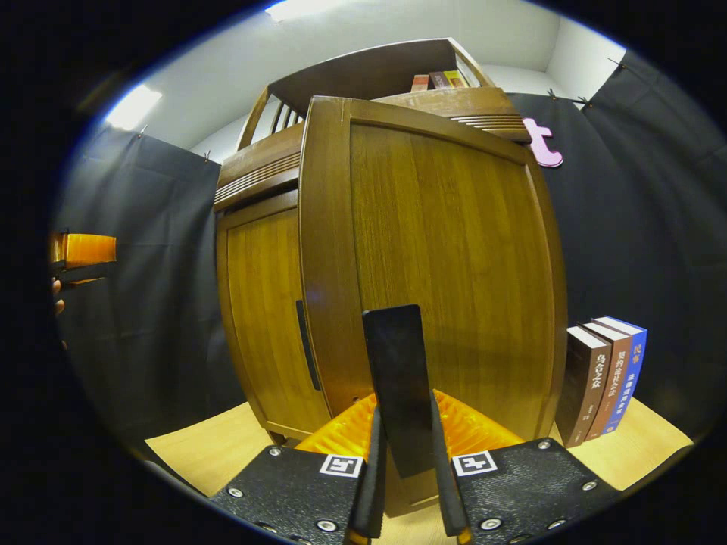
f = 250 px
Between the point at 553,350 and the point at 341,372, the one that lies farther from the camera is the point at 553,350.
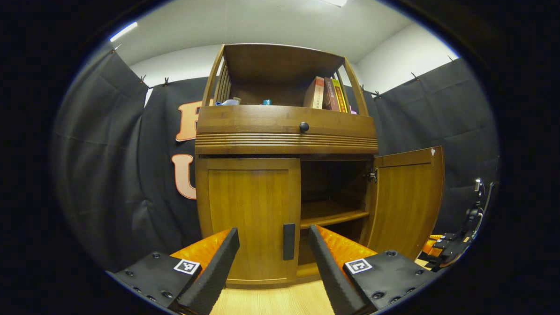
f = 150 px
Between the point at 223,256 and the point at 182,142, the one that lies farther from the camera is the point at 182,142.
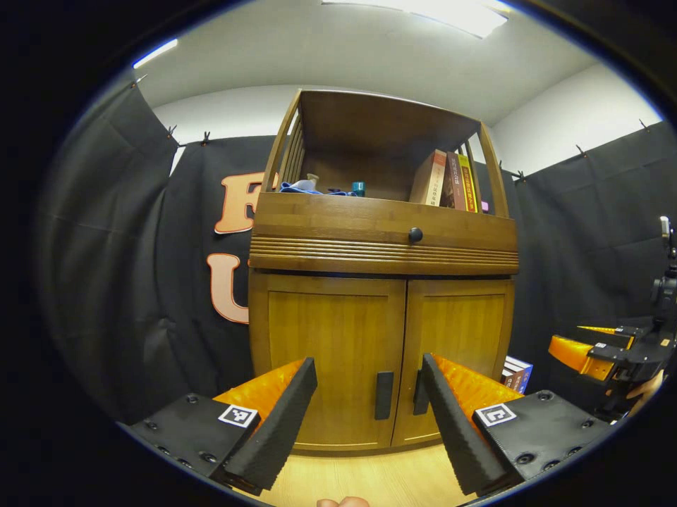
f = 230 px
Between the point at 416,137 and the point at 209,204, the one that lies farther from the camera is the point at 209,204.
